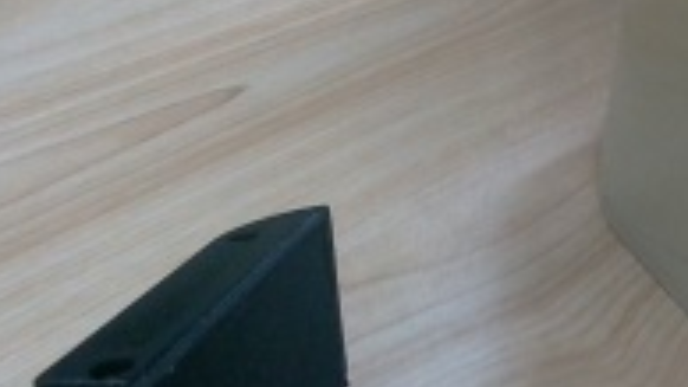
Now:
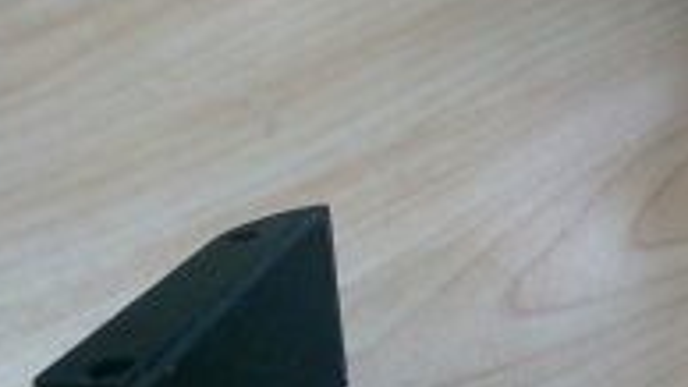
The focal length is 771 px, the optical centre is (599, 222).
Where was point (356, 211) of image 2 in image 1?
out of view
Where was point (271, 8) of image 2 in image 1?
out of view
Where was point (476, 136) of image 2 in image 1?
out of view
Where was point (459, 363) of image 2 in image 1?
out of view
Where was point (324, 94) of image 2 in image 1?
out of view
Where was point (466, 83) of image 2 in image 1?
out of view
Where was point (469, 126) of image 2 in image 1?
out of view
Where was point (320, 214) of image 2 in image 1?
on the gripper
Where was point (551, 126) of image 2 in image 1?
out of view
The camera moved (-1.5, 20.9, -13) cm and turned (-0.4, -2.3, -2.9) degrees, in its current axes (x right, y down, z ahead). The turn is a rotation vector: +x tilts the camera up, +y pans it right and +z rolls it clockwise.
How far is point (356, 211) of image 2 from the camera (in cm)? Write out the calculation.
Same point in image 1: out of view, so can't triangulate
Estimated depth ≈ 14.4 cm
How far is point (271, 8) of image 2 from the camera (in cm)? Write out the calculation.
Same point in image 1: out of view, so can't triangulate
Estimated depth ≈ 17.2 cm
